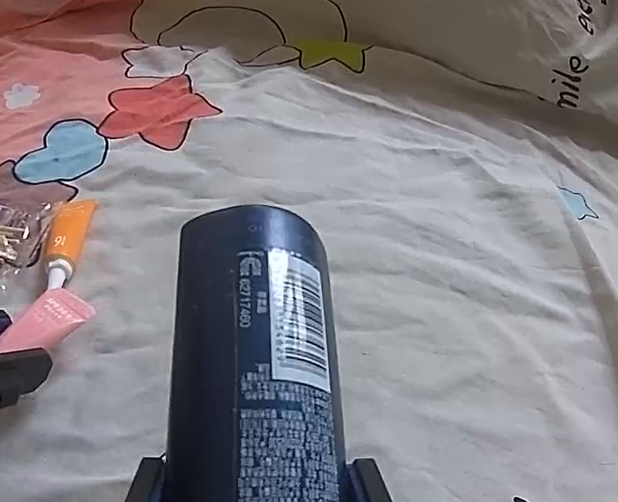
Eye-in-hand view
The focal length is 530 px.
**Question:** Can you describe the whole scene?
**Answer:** A light-coloured, wrinkled fabric with printed stars, a heart and some lettering fills most of the view. In the foreground, a gripper's jaws are on either side of a dark blue cylinder that has a barcode and small print. Along the left edge are an orange tube, a pink tube, a clear plastic packet and part of a black object.

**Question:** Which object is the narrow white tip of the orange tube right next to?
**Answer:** The pink tube

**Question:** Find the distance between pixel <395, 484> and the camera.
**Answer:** 18.1 centimetres

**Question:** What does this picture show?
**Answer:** A dark cylindrical container with a barcode label is held between gripper jaws above a pale cloth printed with colourful shapes, with a few small items off to the left.

